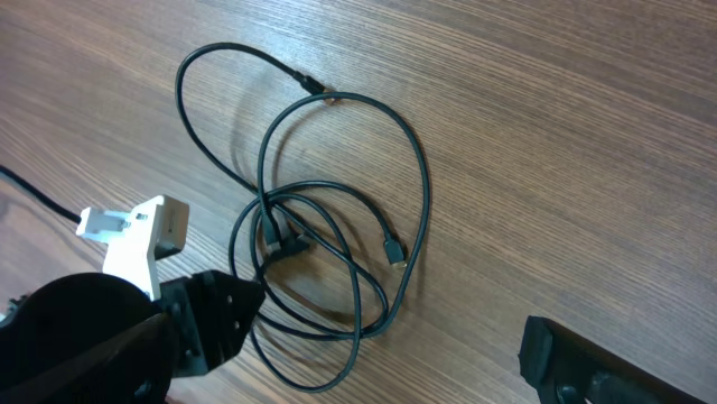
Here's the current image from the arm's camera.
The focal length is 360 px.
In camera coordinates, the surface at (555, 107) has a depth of 27.6 centimetres.
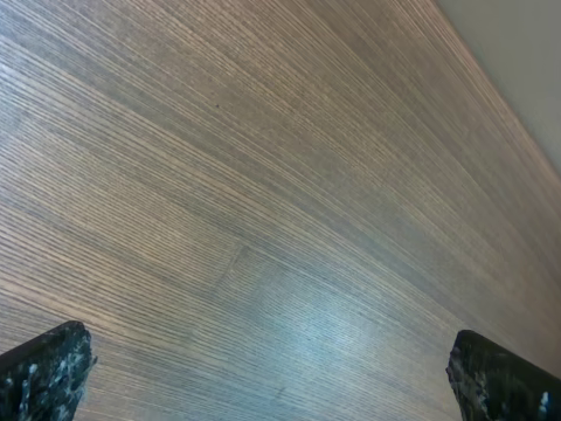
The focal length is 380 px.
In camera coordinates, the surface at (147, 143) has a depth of 25.2 centimetres.
